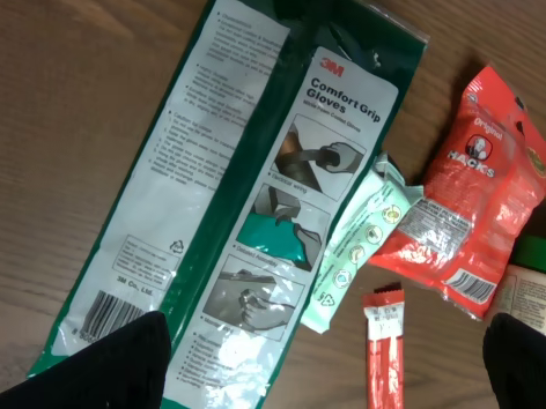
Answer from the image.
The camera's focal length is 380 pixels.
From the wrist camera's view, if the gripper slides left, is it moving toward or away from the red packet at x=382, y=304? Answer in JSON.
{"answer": "away from"}
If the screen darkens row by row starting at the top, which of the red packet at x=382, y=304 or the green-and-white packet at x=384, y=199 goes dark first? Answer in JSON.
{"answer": "the green-and-white packet"}
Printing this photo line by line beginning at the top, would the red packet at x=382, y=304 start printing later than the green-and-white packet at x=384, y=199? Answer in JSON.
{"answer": "yes"}
